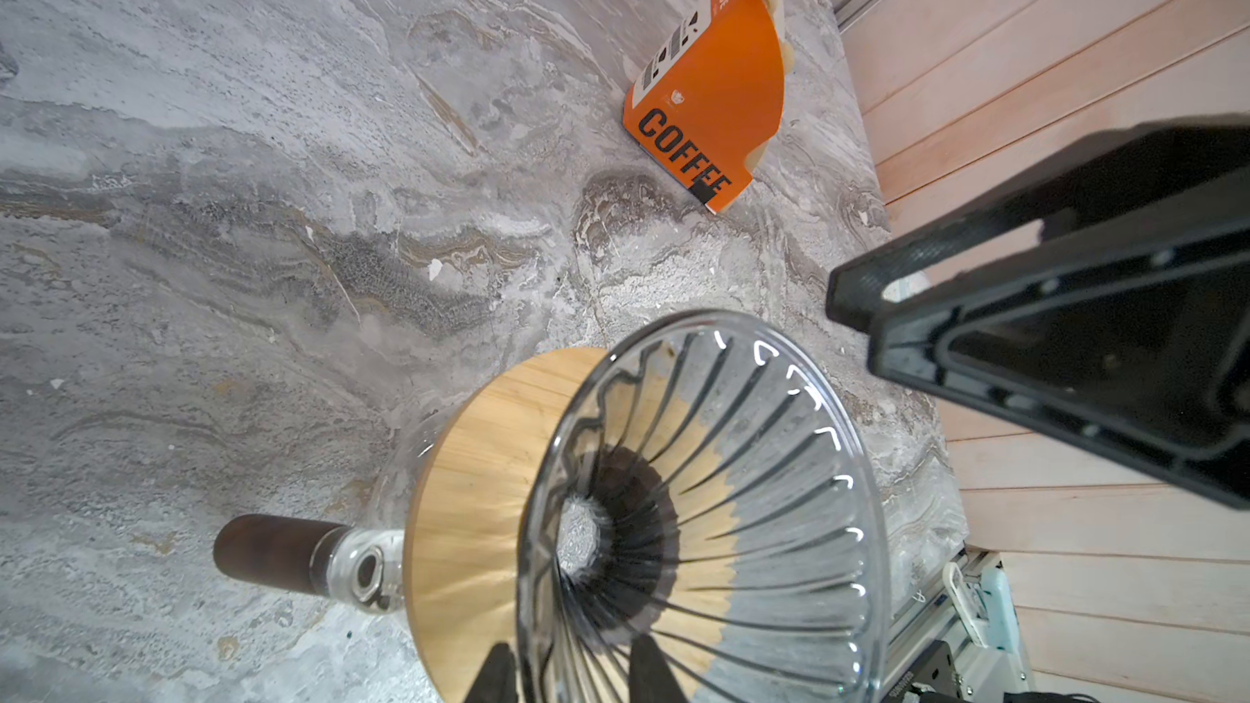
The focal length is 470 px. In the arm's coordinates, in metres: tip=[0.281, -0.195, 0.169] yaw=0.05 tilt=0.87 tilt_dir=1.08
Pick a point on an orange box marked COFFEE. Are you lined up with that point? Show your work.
Orange box marked COFFEE: at (705, 107)
Where the gripper would land if lowered vertically: (495, 633)
Offset right in the picture ≈ 0.174 m
Offset up in the picture ≈ 0.297 m
Picture right, in the arm's axes = (cos(yaw), sin(yaw)) = (cos(0.05), sin(0.05)) = (0.999, 0.050)
Picture up, in the arm's axes = (-sin(yaw), cos(yaw)) = (-0.050, 0.999)
Move = offset right × picture right + offset up × picture up = 0.174 × (0.999, 0.050) + 0.297 × (-0.050, 0.999) = (0.159, 0.305) m
Goal = tip + move = (0.281, -0.195) + (0.159, 0.305) = (0.440, 0.110) m
Length of the move = √(0.159² + 0.305²) = 0.344 m
Lined up (within 0.02 m)? 0.344 ≥ 0.02, so no
